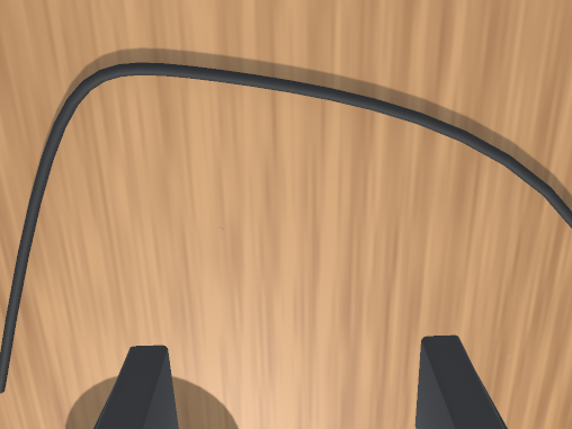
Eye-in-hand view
lens-to-spot at pixel column 68, row 33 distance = 0.210m.
the spot at pixel column 207, row 260 distance from viewpoint = 0.246m.
the spot at pixel column 112, row 32 distance from lens = 0.209m.
the spot at pixel column 440, row 215 observed depth = 0.234m.
measured distance the spot at pixel column 440, row 215 to the spot at pixel column 327, row 28 = 0.090m.
viewer distance to the spot at pixel column 327, row 28 = 0.206m.
lens-to-spot at pixel column 92, row 238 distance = 0.243m.
the spot at pixel column 186, row 307 z distance from camera = 0.256m.
